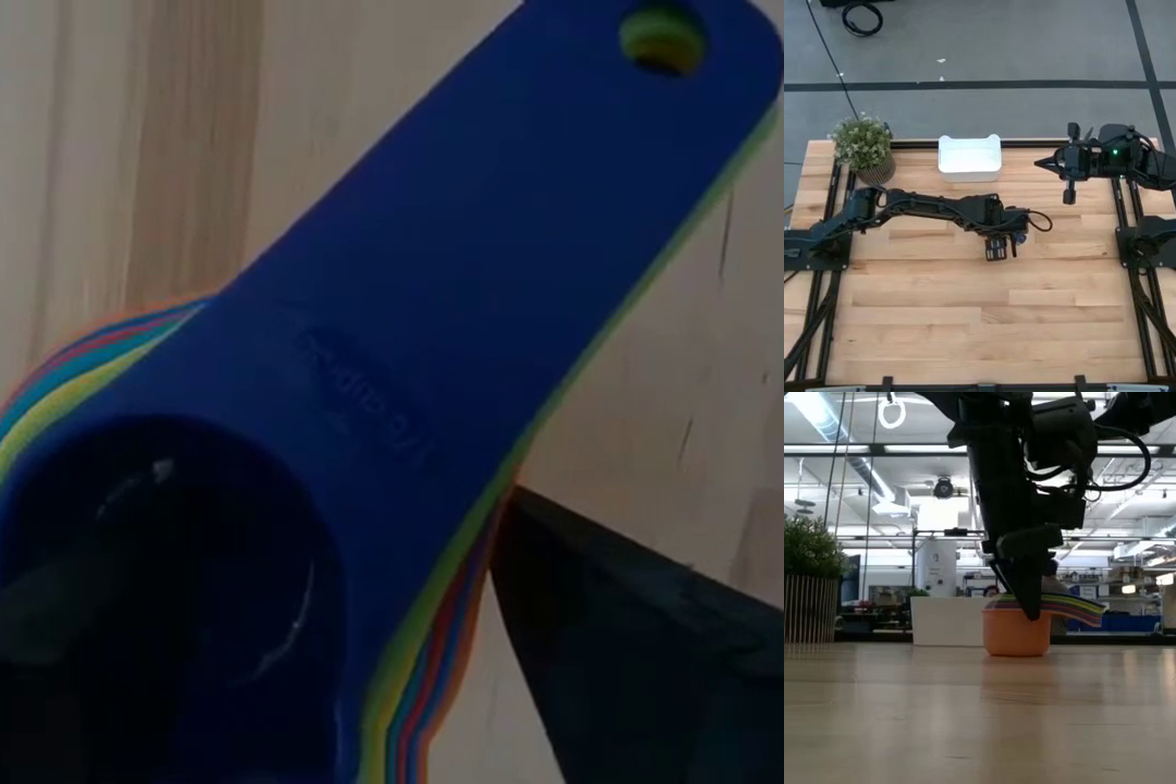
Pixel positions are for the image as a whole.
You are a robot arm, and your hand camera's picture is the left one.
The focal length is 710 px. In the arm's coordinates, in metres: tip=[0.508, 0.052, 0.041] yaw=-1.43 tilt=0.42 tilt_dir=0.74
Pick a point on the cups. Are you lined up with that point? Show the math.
Cups: pixel (443, 392)
Going straight down, the gripper lands at: (359, 520)
Error right in the image: about 0.014 m
Error up in the image: about 0.020 m
Image right, in the arm's axes = (cos(yaw), sin(yaw)) = (cos(-1.43), sin(-1.43)) = (0.140, -0.990)
Image up, in the arm's axes = (-sin(yaw), cos(yaw)) = (0.990, 0.140)
Move = error right * image right + error up * image up = 0.014 * (0.140, -0.990) + 0.020 * (0.990, 0.140) = (0.022, -0.011) m
Target = tip + move = (0.508, 0.052) + (0.022, -0.011) = (0.530, 0.041) m
Length of the move = sqrt(0.022^2 + (-0.011)^2) = 0.025 m
Lined up (within 0.02 m)? 0.025 >= 0.02, so no
